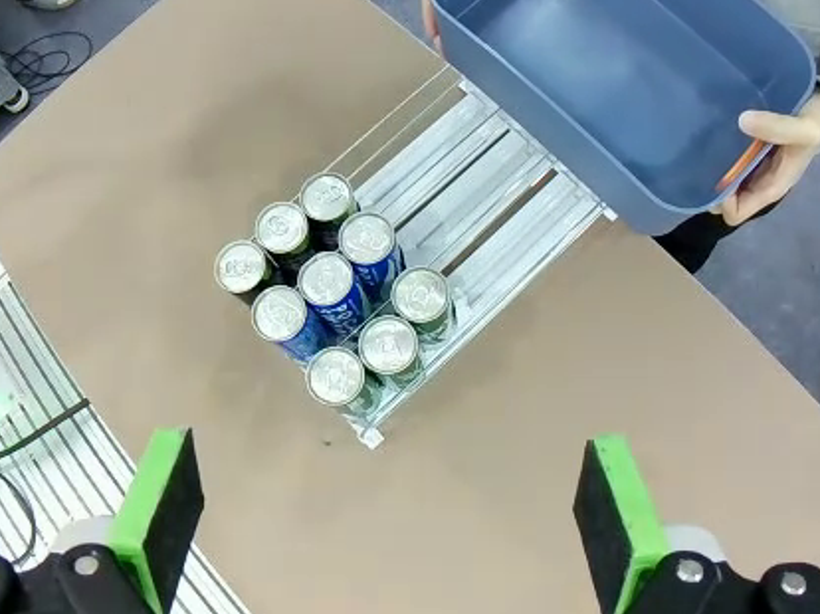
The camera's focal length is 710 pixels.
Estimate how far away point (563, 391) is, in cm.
71.8
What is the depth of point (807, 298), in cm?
157.9
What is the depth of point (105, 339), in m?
0.81
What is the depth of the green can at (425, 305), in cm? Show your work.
Physical size: about 5.2 cm
Opposite edges: (393, 305), (452, 305)
Apparent size = 452 - 393 = 59 px
Depth = focal length * physical size / apparent size = 710 * 5.2 / 59 = 62.6 cm
